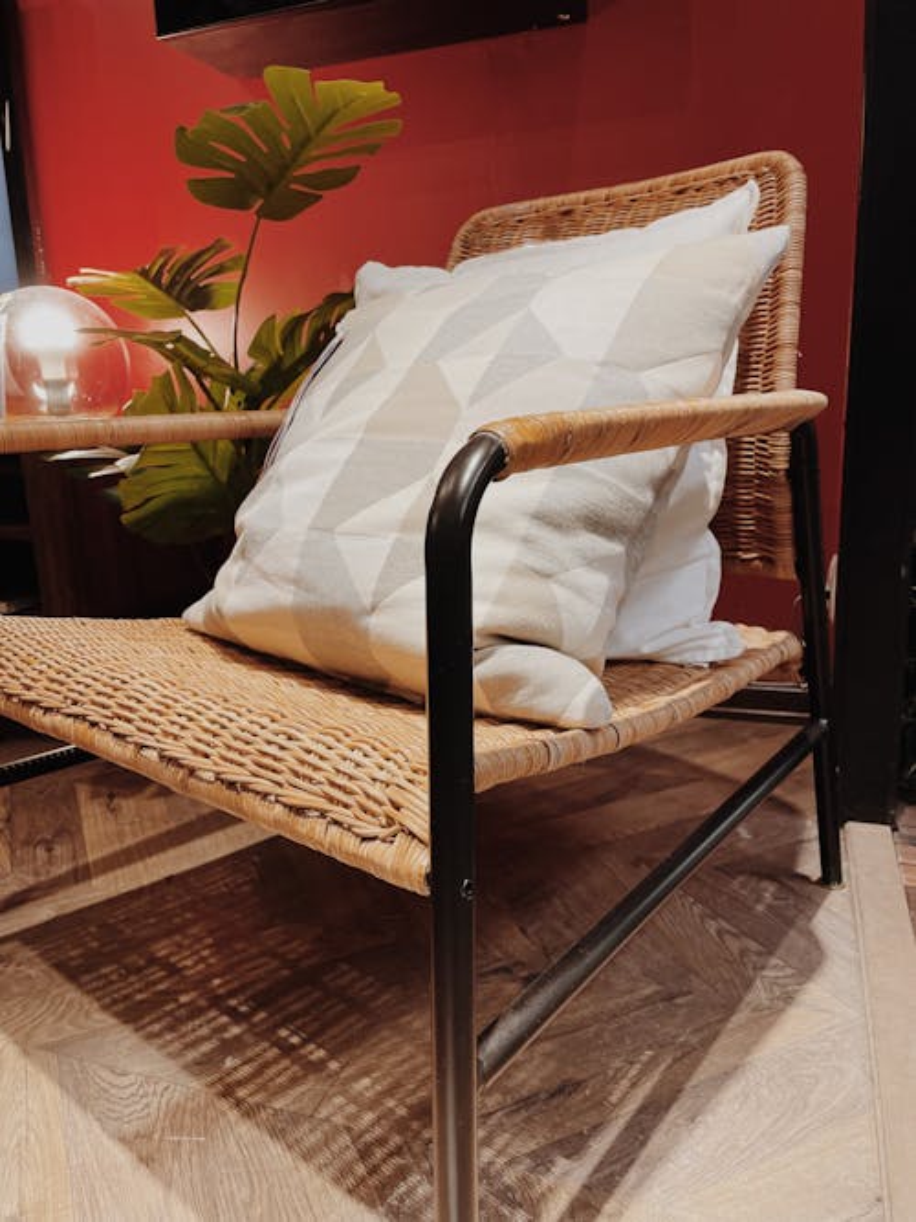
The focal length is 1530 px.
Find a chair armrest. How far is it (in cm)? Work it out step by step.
Position in the image: (643, 427)
Opposite edges: (475, 435), (823, 405)
Span in pixels = sqrt((823 - 475)**2 + (435 - 405)**2) = 349 px
Real span ~ 29.0 cm
Distance = focal length * real span / span in pixels = 1530 * 29.0 / 349 = 127.1 cm
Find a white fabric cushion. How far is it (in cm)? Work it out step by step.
Position in the image: (526, 524)
Opposite edges: (268, 651), (785, 233)
Span in pixels = sqrt((785 - 268)**2 + (651 - 233)**2) = 665 px
Real span ~ 64.1 cm
Distance = focal length * real span / span in pixels = 1530 * 64.1 / 665 = 147.5 cm
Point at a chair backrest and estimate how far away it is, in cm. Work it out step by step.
Position in the image: (761, 332)
Opposite edges: (632, 185), (794, 574)
Span in pixels = sqrt((794 - 632)**2 + (574 - 185)**2) = 421 px
Real span ~ 47.4 cm
Distance = focal length * real span / span in pixels = 1530 * 47.4 / 421 = 172.3 cm
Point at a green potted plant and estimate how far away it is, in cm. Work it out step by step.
Position in the image: (215, 275)
Opposite edges: (152, 539), (306, 70)
Span in pixels = sqrt((306 - 152)**2 + (539 - 70)**2) = 494 px
Real span ~ 67.3 cm
Distance = focal length * real span / span in pixels = 1530 * 67.3 / 494 = 208.4 cm
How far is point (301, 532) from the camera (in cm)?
148.9
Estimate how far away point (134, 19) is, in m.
2.82
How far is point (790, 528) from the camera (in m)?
1.71
